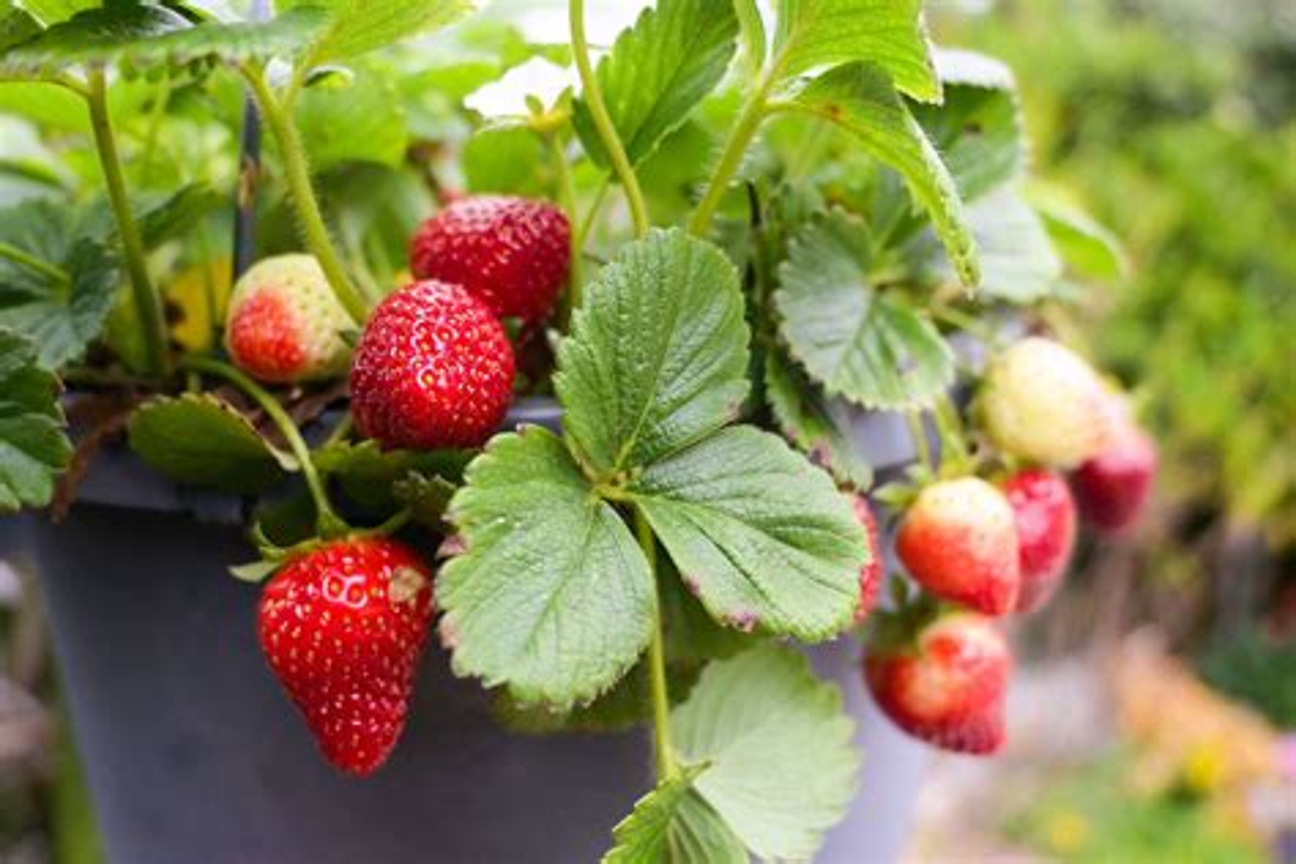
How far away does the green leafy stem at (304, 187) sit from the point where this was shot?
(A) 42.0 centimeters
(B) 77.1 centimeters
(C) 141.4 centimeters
(A)
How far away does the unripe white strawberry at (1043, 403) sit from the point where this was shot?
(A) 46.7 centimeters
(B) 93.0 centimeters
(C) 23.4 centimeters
(A)
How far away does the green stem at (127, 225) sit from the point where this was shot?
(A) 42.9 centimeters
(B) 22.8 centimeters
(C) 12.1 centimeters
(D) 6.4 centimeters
(A)
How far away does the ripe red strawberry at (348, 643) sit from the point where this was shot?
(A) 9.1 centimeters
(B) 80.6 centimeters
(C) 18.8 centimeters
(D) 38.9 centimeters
(D)
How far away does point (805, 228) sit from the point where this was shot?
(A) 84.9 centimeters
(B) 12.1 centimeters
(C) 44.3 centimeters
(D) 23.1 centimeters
(C)
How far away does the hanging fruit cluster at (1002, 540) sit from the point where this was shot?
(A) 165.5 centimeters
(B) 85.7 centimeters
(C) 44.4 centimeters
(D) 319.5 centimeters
(C)
